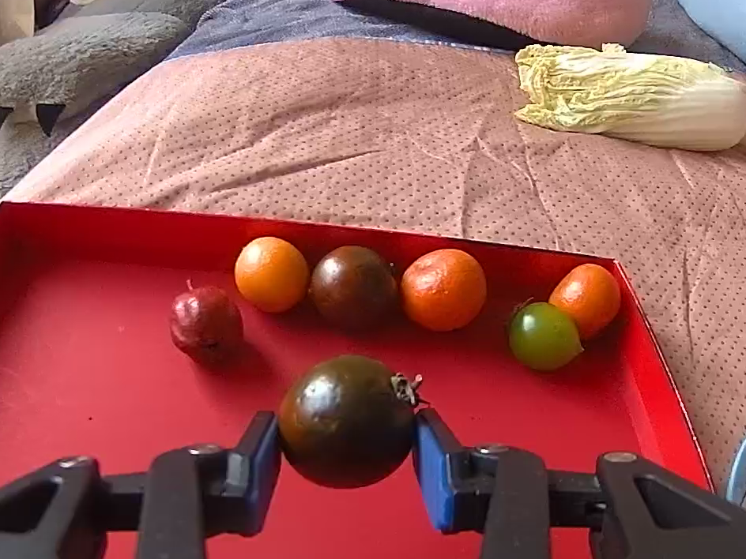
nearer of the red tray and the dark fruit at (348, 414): The dark fruit.
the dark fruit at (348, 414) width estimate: 32 mm.
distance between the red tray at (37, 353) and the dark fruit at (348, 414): 179 mm.
